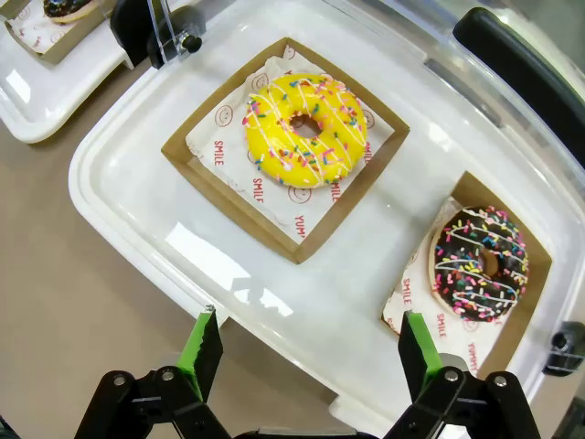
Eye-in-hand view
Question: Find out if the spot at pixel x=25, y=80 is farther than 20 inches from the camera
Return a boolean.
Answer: false

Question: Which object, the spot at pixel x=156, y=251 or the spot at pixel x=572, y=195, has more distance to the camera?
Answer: the spot at pixel x=572, y=195

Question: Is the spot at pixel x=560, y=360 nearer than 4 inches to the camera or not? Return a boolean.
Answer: false

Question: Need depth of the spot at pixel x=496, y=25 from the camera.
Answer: 2.7 inches

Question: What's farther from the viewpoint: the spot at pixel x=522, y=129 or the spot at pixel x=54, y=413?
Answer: the spot at pixel x=522, y=129

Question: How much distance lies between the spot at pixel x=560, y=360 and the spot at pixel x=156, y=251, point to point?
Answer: 14.0 inches

